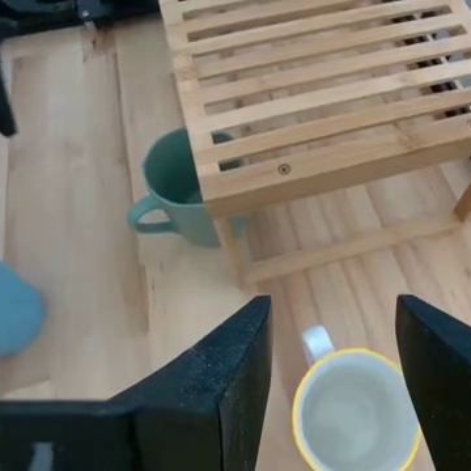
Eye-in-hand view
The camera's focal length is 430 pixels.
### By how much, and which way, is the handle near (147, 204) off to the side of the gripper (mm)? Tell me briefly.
146 mm left, approximately.

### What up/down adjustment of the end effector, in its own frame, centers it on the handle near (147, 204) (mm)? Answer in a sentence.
It's 49 mm down in the gripper's frame.

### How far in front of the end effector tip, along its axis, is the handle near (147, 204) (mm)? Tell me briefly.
Around 265 mm forward.

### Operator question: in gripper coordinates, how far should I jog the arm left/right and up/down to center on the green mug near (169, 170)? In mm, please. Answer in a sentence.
Move 135 mm left and 27 mm down.

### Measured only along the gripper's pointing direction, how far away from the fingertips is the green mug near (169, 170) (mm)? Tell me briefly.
304 mm more.

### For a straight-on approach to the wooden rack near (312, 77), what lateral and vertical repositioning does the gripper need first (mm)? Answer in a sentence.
It needs 2 mm left and 56 mm up.

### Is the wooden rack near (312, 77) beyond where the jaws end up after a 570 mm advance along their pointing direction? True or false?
false

